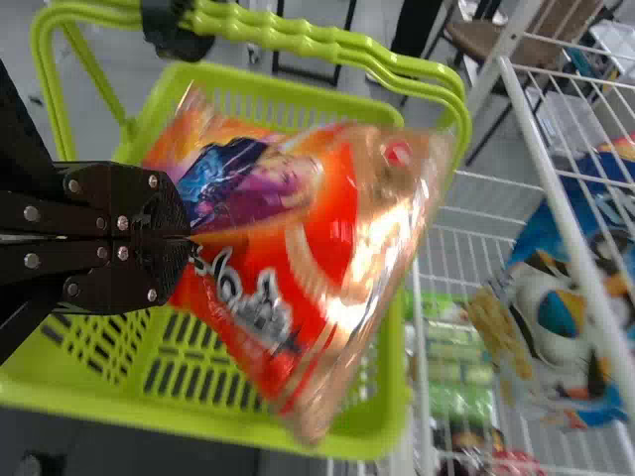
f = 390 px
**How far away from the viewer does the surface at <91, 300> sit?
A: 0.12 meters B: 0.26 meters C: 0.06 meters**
A

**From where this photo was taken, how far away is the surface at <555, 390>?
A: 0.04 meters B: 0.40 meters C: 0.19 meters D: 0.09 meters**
B

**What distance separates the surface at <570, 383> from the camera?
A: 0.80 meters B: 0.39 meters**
B

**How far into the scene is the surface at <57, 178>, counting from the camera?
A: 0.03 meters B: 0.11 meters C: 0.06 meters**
B

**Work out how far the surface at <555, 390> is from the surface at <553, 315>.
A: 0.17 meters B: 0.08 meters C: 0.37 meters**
B

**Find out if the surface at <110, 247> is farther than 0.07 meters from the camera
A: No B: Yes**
B

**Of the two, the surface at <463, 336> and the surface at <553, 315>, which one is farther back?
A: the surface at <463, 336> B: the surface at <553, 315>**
A

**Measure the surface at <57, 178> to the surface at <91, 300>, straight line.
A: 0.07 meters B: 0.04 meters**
B

